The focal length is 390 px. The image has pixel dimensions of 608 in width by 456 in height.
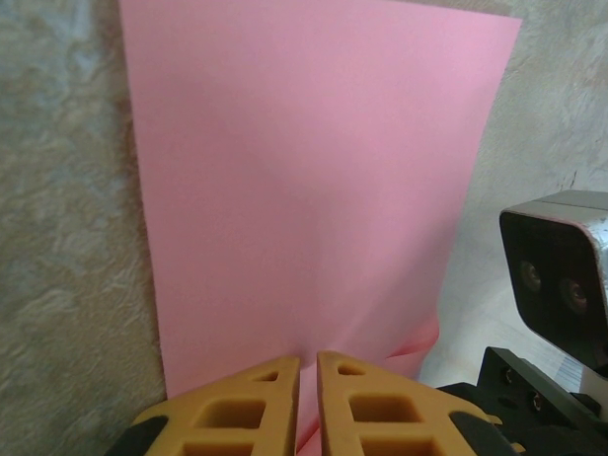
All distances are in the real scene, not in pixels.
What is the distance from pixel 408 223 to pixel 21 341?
0.285 ft

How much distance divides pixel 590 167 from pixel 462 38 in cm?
18.0

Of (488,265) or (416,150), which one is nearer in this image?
(416,150)

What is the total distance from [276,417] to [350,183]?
0.048 meters

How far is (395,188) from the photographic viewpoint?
9.4cm

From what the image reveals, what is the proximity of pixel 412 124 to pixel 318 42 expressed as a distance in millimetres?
35

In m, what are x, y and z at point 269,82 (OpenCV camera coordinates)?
(-0.005, -0.023, 0.060)

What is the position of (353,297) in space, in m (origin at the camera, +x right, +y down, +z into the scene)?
(0.013, 0.018, 0.101)

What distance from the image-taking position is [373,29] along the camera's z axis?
0.229ft

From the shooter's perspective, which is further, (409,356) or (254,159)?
(409,356)

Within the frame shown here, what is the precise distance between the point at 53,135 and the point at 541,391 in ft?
0.483

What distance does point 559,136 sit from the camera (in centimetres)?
16.1

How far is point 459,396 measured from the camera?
126 mm

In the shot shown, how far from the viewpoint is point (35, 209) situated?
4.5 cm

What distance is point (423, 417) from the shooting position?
2.46 inches

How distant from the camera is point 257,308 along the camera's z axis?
0.078 metres

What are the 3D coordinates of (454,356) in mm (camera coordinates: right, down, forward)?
(71, 61, 180)

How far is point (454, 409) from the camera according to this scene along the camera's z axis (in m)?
0.064

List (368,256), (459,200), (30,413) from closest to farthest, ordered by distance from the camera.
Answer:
(30,413) < (368,256) < (459,200)

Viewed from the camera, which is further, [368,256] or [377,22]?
[368,256]

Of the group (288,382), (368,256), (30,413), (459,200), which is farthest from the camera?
(459,200)

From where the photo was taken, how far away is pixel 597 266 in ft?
0.302
